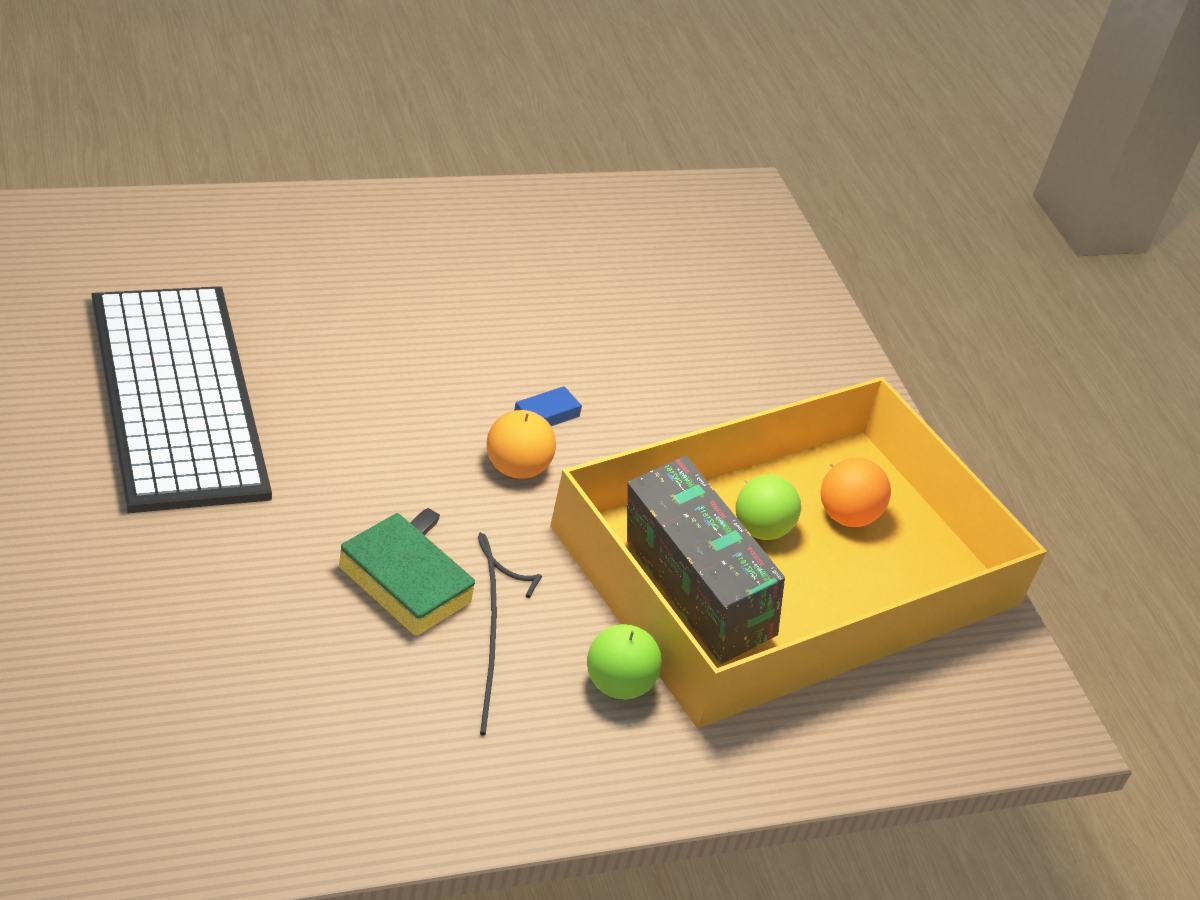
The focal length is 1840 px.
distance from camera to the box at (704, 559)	5.3 feet.
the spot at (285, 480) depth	5.7 feet.
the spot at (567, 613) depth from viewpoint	5.5 feet.
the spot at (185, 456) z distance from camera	5.6 feet.
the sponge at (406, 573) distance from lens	5.3 feet.
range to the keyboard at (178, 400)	5.7 feet.
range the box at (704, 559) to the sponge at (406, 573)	0.9 feet.
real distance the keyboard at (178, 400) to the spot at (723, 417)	1.8 feet.
